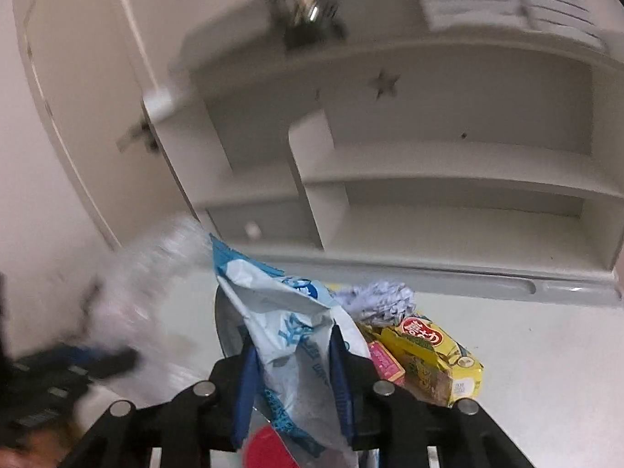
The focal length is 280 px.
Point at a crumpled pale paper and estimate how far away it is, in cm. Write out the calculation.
Pixel: (377, 301)
Edges: (371, 283), (380, 327)
Size in pixels = √((380 - 371)² + (327 - 283)²) = 45 px
Actual size ≈ 3.8 cm
Depth = focal length · actual size / size in pixels = 280 · 3.8 / 45 = 23.6 cm
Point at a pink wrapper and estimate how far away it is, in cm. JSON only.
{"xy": [386, 362], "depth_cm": 21.8}
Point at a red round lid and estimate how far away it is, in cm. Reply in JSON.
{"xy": [275, 467], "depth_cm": 20.1}
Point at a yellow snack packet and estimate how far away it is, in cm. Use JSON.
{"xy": [434, 358], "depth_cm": 18.8}
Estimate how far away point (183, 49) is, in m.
0.430
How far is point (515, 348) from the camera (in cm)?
22.1
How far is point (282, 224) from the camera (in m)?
0.485
